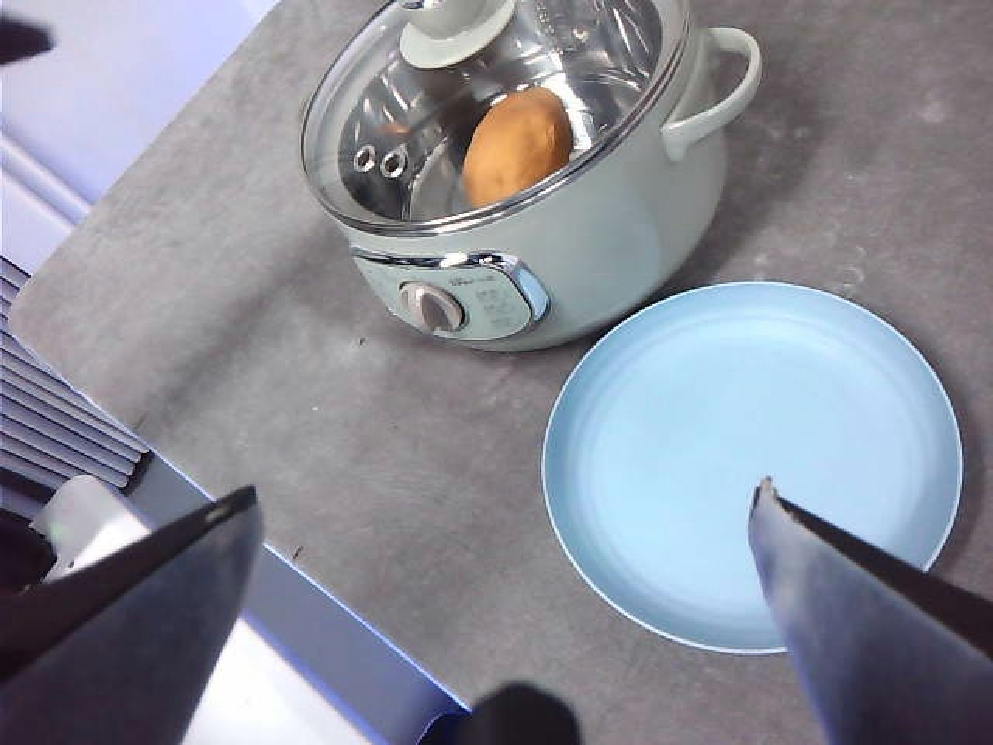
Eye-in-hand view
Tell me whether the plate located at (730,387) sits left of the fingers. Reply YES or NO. NO
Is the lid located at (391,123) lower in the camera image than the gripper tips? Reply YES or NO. NO.
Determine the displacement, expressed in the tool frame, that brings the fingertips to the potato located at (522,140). The gripper should go 0.9 centimeters to the right, 4.9 centimeters up and 31.8 centimeters forward.
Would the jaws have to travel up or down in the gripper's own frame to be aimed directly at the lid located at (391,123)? To aim directly at the lid located at (391,123), the end effector must shift, in its own frame, up.
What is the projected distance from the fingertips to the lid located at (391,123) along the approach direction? Still 37.6 centimeters.
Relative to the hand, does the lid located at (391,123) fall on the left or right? Left for the lid located at (391,123).
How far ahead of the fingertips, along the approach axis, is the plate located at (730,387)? Approximately 24.6 centimeters.
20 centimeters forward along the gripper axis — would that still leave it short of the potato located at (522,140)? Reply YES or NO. YES
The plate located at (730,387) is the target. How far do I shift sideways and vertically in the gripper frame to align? To line the gripper up with the plate located at (730,387) in its own frame, it should move 12.4 centimeters to the right and 7.8 centimeters down.
